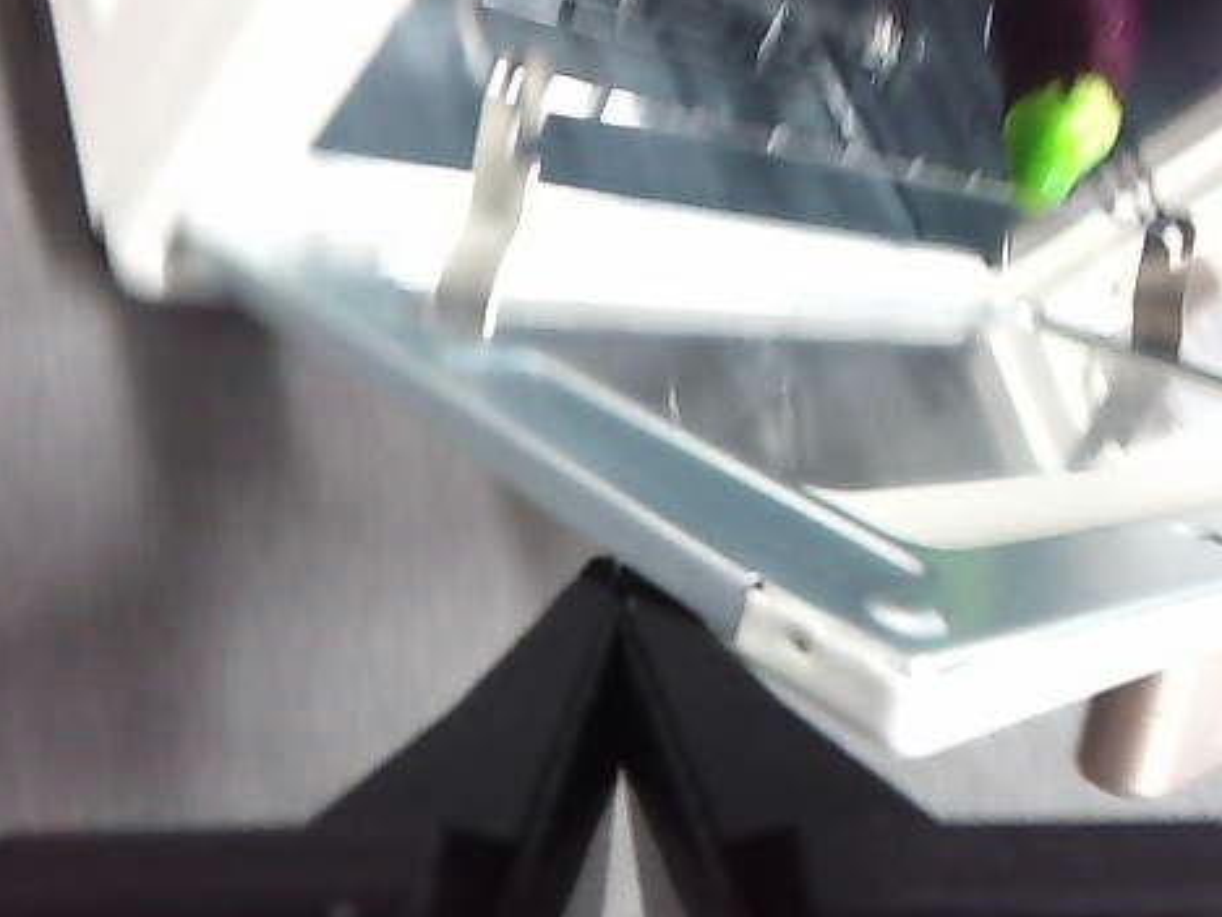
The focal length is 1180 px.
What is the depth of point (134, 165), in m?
0.177
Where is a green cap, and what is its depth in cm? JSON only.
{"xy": [1058, 126], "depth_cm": 28.6}
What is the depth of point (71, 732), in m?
0.202
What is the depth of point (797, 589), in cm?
10.9
